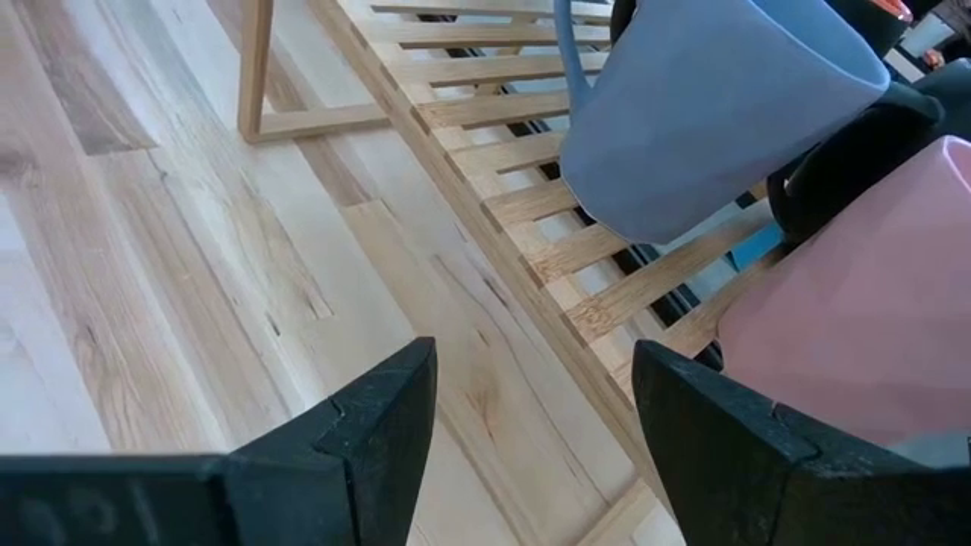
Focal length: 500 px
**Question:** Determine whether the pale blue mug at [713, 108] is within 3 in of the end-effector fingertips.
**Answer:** no

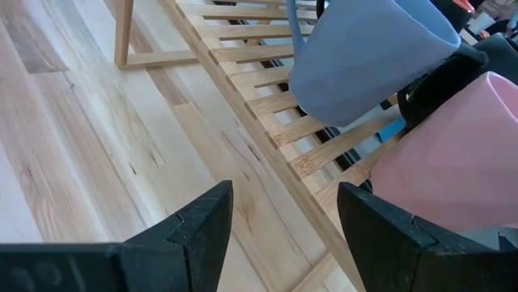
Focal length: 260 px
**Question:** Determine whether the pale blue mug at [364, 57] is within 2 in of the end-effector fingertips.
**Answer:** no

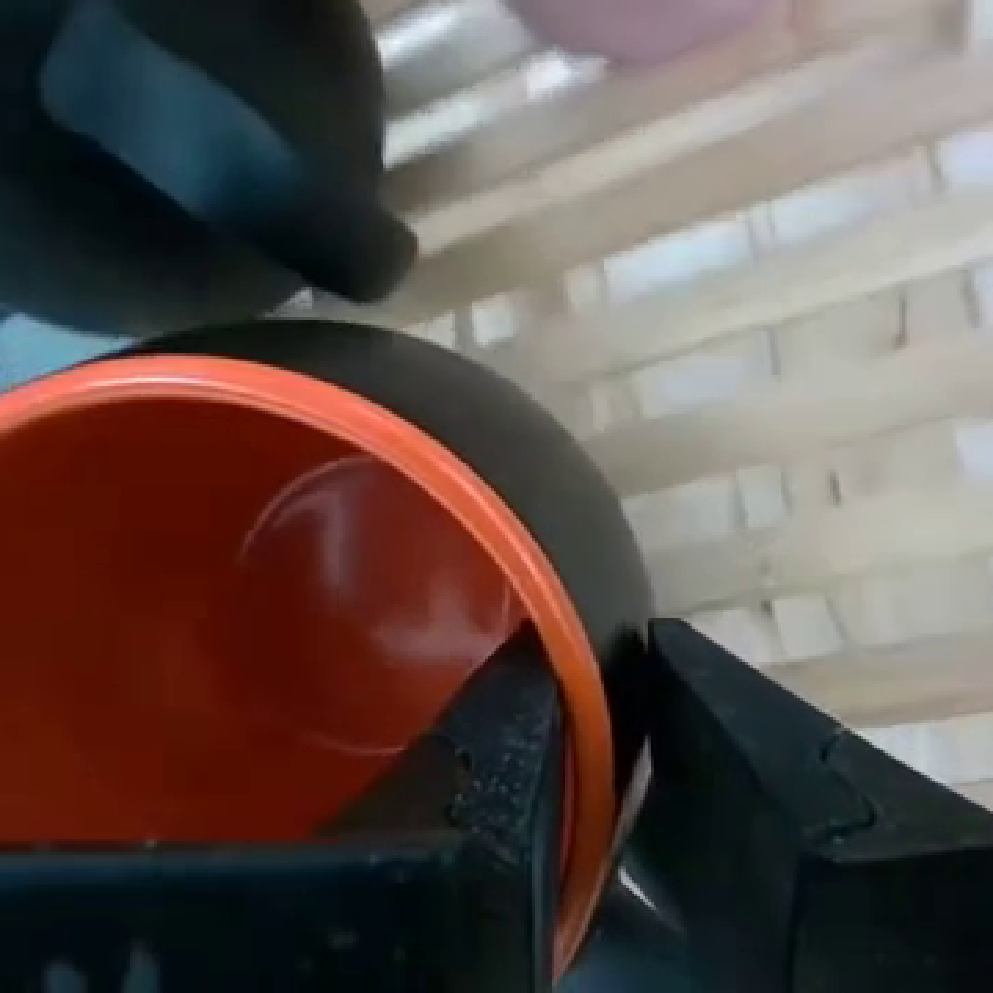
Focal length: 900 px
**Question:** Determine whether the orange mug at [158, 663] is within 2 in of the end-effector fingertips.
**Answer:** no

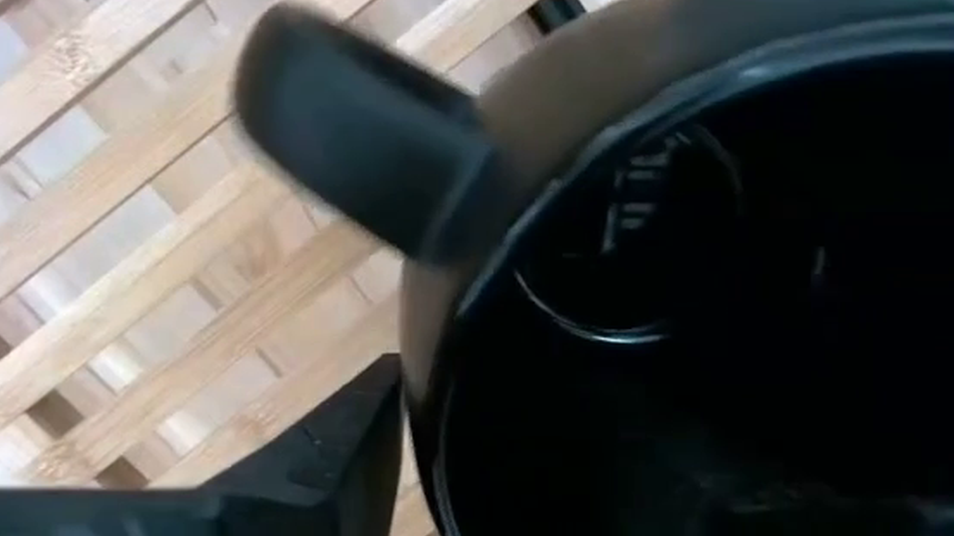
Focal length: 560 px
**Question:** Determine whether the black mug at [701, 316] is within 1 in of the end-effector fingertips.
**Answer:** no

